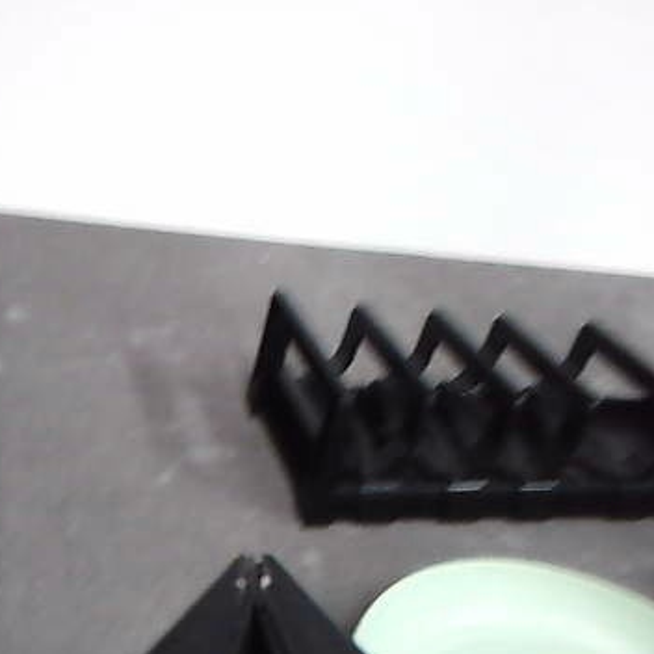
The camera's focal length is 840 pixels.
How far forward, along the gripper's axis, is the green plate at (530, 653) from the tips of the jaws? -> Still 7.9 in.
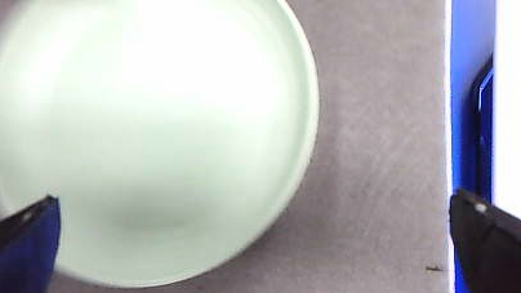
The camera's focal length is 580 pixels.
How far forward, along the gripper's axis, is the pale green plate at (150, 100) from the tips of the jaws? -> Still 9.2 in.
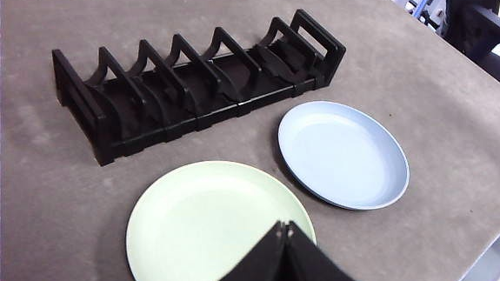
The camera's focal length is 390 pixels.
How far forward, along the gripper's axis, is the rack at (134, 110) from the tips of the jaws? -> Still 14.3 in.
